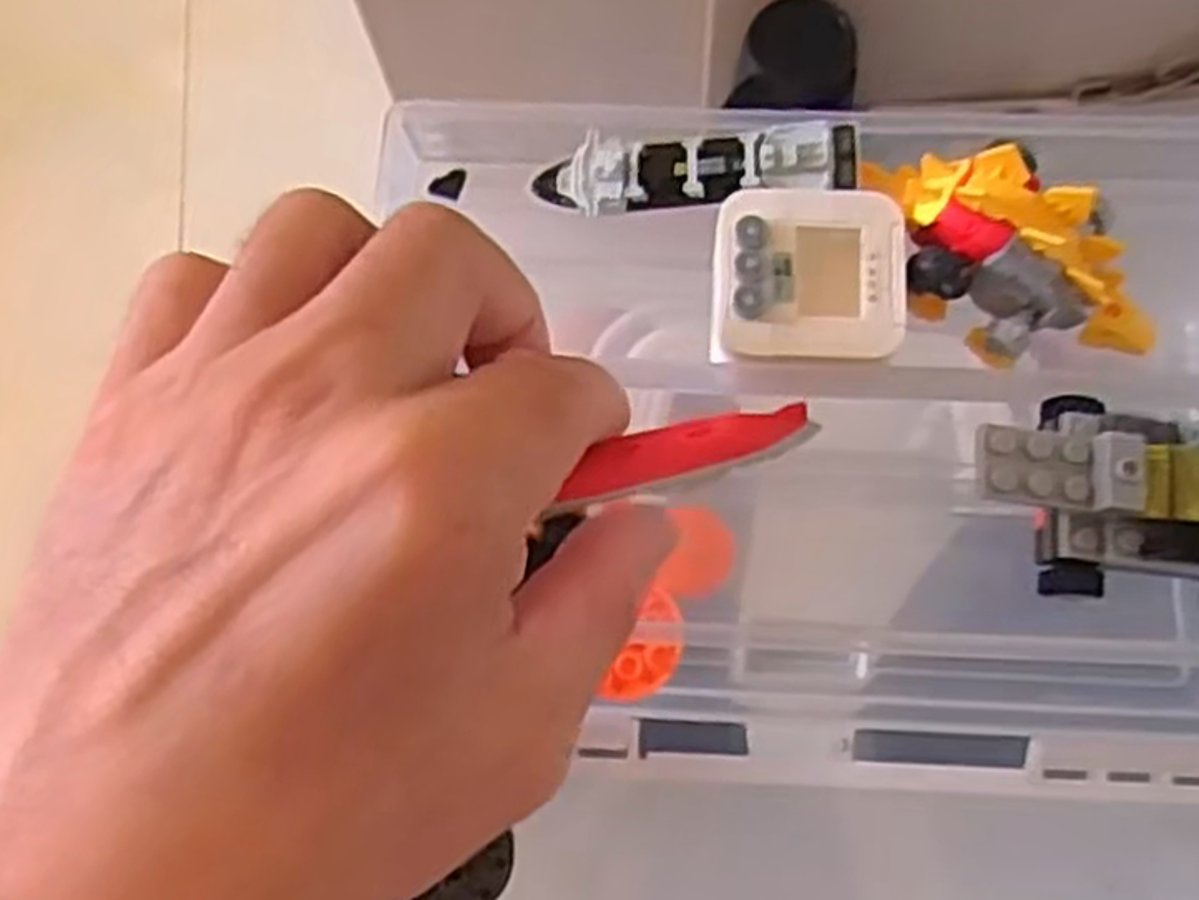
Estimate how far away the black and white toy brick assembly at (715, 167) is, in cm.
28.6
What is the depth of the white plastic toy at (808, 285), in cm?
27.3
